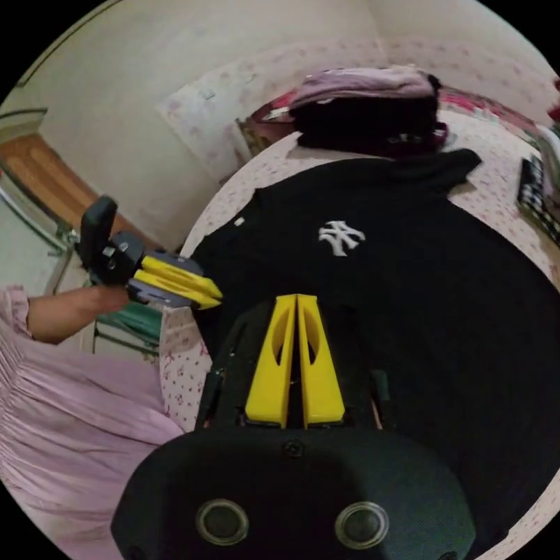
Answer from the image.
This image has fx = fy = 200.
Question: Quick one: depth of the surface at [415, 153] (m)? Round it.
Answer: about 0.34 metres

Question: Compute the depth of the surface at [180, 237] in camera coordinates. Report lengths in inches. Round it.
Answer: about 86 inches

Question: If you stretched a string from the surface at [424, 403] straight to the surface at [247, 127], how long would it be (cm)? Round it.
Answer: about 207 centimetres

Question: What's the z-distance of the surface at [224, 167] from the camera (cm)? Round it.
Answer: about 189 centimetres

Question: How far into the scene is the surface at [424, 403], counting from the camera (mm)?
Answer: about 158 millimetres

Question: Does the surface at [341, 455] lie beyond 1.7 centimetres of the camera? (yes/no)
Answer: yes

